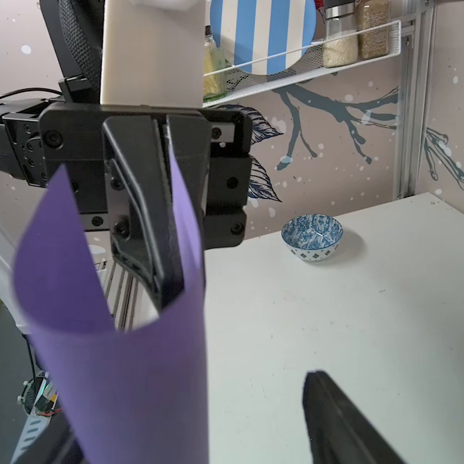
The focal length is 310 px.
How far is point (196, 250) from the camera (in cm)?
8.2
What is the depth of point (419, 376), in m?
0.41
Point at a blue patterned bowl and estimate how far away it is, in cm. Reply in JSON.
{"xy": [311, 232], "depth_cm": 67.5}
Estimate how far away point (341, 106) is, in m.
0.70
